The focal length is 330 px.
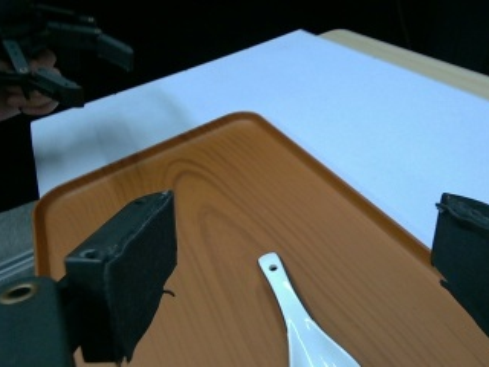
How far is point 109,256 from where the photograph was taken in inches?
2.58

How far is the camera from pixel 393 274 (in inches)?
9.40

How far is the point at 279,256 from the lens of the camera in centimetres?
26.8

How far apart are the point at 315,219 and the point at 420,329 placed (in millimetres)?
118

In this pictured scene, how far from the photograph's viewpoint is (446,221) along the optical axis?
84 mm

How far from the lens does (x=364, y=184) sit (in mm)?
317

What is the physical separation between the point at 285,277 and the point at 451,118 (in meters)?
0.28

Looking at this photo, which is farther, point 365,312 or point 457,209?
point 365,312

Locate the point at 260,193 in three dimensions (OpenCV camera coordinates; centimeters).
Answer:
(1.7, 1.0, 33.0)

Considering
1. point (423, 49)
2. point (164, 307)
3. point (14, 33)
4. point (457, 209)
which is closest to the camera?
point (457, 209)

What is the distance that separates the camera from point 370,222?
0.28 metres

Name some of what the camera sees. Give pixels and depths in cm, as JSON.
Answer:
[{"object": "tray", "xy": [215, 190], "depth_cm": 34.5}, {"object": "spoon", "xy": [300, 327], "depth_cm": 21.6}]

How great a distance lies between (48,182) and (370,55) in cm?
51.6

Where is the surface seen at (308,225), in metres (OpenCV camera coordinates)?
(0.056, 0.037, 0.288)

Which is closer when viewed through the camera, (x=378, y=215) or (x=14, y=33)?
(x=378, y=215)

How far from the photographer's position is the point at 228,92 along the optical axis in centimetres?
51.1

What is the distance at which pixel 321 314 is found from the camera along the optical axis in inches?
9.01

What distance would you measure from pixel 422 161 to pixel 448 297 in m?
0.15
